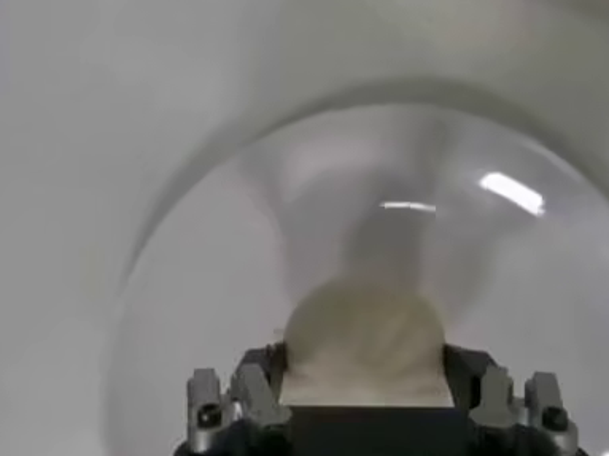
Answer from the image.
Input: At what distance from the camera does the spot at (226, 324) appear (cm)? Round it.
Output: Roughly 30 cm
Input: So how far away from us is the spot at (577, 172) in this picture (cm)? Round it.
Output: Roughly 28 cm
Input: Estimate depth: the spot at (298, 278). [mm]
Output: Roughly 297 mm
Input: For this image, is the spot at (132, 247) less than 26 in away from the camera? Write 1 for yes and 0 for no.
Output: 1
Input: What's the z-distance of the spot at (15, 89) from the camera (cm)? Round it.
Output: Roughly 31 cm
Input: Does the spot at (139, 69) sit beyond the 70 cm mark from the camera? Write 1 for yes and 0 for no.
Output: 0
